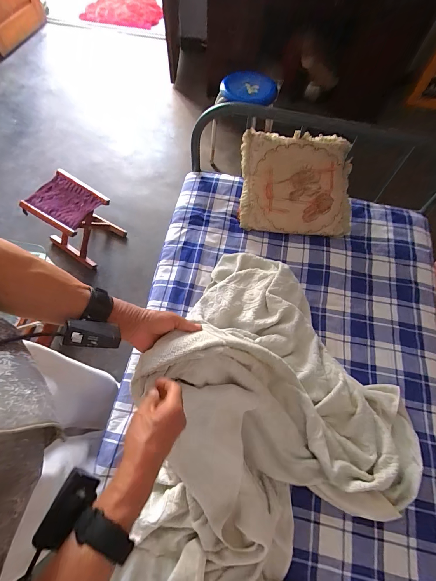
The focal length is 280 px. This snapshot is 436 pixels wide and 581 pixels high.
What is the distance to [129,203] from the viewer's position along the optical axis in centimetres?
162.6

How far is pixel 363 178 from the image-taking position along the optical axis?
1.062 meters

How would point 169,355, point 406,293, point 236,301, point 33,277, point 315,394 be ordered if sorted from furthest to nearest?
point 406,293, point 236,301, point 315,394, point 169,355, point 33,277

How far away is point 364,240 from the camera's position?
992mm

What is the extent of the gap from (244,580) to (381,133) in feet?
4.321

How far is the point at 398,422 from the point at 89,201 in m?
1.409

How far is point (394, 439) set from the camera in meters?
0.695

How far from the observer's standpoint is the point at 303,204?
948 millimetres

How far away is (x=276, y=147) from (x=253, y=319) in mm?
585

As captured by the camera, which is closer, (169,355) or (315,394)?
(169,355)

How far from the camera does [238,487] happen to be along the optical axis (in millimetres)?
560

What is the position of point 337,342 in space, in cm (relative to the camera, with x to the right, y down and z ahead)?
(35.3, 15.4, 82.4)

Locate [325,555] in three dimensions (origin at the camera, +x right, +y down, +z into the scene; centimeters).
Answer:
(24.2, 59.7, 62.6)

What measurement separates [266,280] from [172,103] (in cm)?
199.2

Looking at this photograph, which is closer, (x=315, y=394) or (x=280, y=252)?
(x=315, y=394)

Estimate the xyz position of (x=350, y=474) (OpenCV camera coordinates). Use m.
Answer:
(0.311, 0.430, 0.651)

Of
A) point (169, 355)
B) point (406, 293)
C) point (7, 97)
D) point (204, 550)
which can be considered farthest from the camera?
point (7, 97)

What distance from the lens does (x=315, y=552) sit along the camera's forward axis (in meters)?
0.627

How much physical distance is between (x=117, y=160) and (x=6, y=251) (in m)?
1.787

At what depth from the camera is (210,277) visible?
35.52 inches

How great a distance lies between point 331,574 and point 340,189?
1.046m

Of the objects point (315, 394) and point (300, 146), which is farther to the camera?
point (300, 146)

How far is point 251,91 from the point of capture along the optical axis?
150.8 cm
